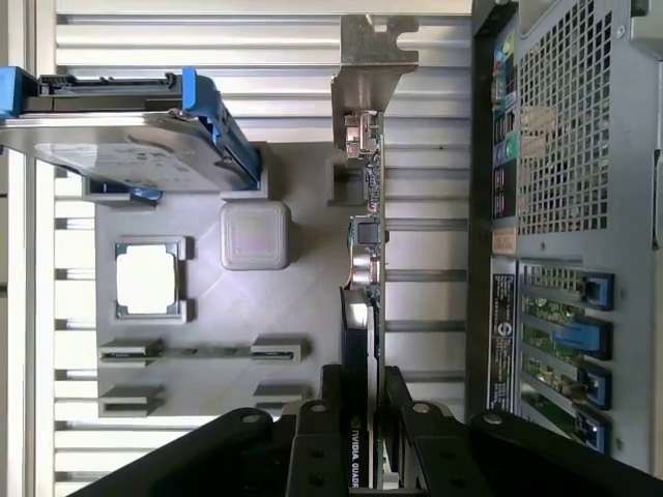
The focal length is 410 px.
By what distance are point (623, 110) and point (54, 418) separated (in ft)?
1.357

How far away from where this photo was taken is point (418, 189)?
12.36 inches

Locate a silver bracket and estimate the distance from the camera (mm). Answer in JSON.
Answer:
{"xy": [370, 57], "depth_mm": 125}

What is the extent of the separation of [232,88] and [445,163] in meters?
0.174

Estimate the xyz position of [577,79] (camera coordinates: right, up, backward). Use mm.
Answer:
(116, 82, -191)

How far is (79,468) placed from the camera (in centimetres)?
31.9

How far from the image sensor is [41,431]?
31.8 cm

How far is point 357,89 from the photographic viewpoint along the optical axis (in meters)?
0.143

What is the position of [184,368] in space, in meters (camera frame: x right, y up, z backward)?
(-0.112, -0.088, -0.310)

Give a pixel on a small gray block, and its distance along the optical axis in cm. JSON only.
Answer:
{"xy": [253, 235], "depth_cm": 17.0}

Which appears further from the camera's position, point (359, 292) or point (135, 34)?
point (135, 34)

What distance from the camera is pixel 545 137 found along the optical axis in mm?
222

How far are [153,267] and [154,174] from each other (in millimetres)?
78

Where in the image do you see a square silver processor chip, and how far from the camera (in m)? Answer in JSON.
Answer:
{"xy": [148, 281], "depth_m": 0.294}

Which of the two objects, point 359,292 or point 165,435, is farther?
point 165,435

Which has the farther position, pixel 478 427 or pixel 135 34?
pixel 135 34

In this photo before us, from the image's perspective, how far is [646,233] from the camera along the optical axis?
14.8 cm

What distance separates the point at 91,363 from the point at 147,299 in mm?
79

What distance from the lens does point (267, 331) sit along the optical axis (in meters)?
0.309

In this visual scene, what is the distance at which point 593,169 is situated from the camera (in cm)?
17.9
